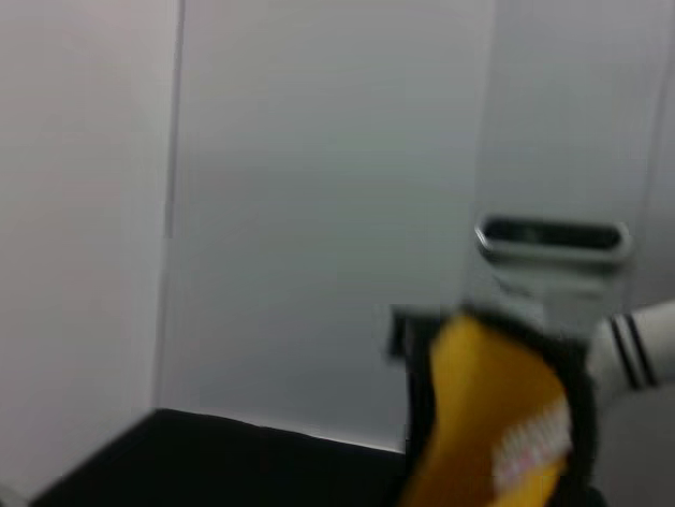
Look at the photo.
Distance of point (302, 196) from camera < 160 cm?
yes
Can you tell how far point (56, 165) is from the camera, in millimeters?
639
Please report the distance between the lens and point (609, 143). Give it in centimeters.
79.5
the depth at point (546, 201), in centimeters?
80.8
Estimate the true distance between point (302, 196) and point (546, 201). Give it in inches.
11.9
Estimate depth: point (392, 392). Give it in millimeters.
857
